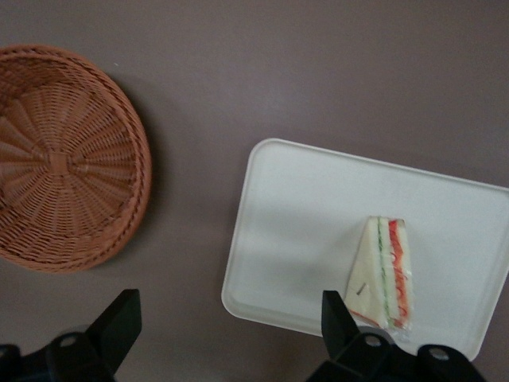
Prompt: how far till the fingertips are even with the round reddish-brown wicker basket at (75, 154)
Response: 11.0 in

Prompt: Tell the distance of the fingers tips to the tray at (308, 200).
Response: 11.1 in

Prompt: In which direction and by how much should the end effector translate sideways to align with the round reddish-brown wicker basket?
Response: 9.4 in to the left

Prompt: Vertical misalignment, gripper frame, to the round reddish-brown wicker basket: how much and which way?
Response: 2.5 in up

